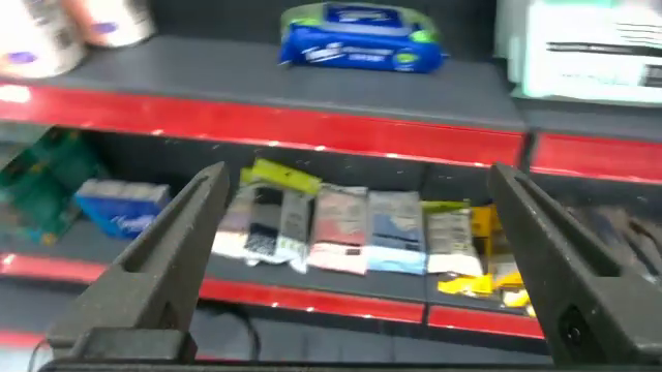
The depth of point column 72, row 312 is 7 centimeters.
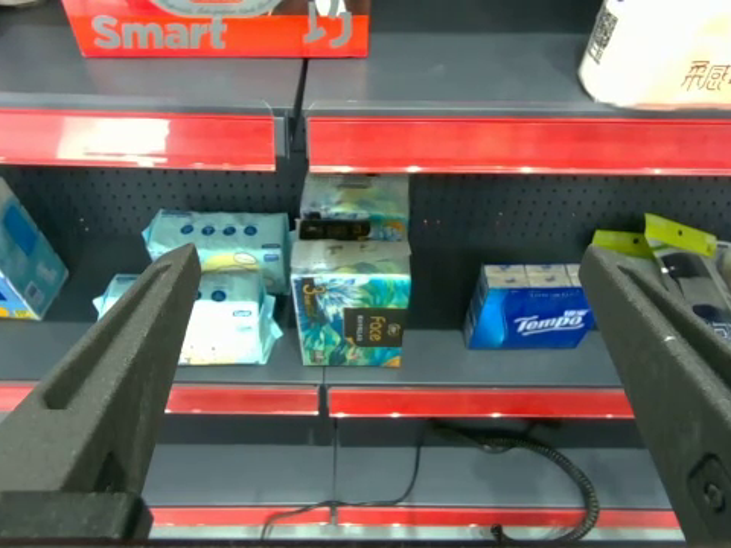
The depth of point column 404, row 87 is 39 centimeters.
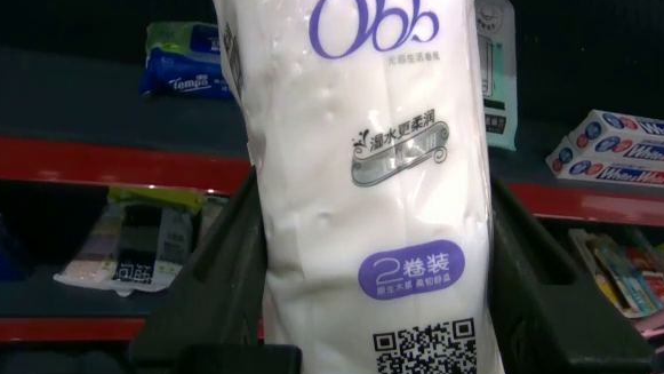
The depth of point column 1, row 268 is 62 centimeters.
